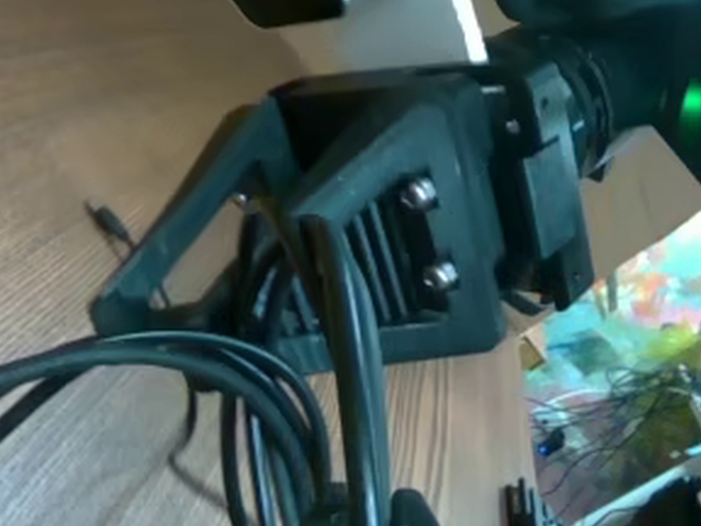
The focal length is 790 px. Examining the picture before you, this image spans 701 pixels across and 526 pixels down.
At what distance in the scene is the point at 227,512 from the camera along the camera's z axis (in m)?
0.369

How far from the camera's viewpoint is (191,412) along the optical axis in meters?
0.399

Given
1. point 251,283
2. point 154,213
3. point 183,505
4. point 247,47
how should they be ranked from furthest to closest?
1. point 247,47
2. point 154,213
3. point 183,505
4. point 251,283

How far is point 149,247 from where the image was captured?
19.3cm

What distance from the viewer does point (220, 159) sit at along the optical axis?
20.5cm

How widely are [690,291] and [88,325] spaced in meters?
2.225

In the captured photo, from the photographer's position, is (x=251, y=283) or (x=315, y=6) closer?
(x=251, y=283)

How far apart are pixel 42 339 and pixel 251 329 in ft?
0.710

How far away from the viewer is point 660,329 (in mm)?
2347

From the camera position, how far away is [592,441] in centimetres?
239.7

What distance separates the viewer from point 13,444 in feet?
0.998

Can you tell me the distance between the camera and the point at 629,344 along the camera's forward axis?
2.380 metres

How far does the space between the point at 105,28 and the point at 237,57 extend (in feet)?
0.664

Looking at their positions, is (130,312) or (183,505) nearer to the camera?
(130,312)

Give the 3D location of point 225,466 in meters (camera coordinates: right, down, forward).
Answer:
(-0.058, 0.094, 0.369)

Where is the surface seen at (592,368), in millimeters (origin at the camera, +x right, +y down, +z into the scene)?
(750, 327, 2422)

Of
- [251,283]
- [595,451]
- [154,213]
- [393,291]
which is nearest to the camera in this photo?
[251,283]

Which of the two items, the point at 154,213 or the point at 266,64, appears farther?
the point at 266,64

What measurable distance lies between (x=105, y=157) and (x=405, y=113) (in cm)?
33.9

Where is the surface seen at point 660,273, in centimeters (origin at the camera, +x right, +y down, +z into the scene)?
(91.6, 3.2, 229.6)

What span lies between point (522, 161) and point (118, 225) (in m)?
0.305

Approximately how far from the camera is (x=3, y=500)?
0.287m
